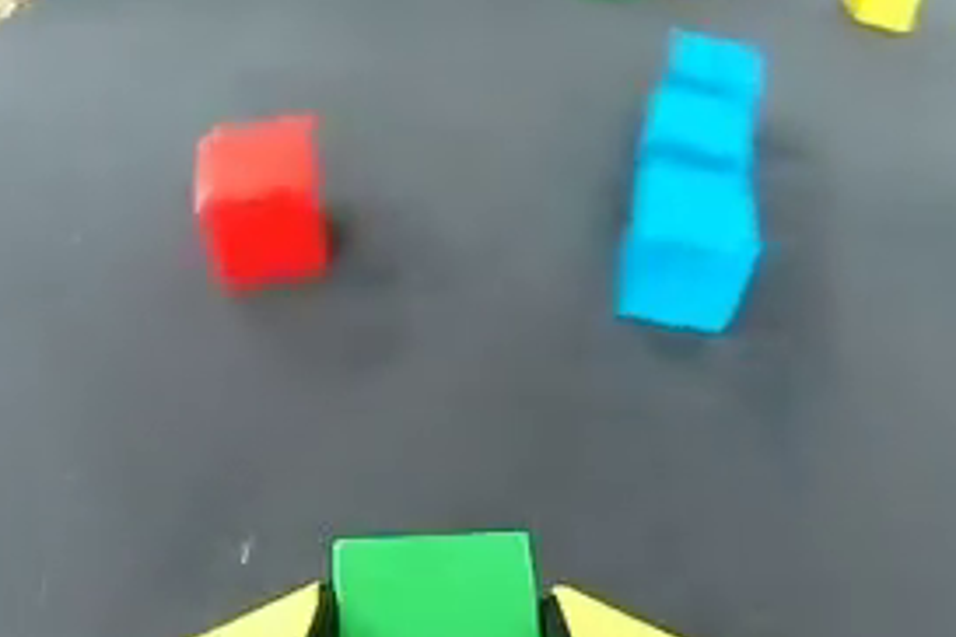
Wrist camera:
> If this picture were projected onto a screen, which side would the red cube seen at 260,215 be on for the audience in front: left or right?
[a] left
[b] right
[a]
> If someone blew on the red cube seen at 260,215 from the side facing away from the middle of the photo, which way would it drift in the image, right or left?
[a] right
[b] left
[a]
> If the camera pans right, does the blue cube seen at 698,239 leave the frame earlier or later than whatever is at the centre right now?
[a] later
[b] earlier
[a]
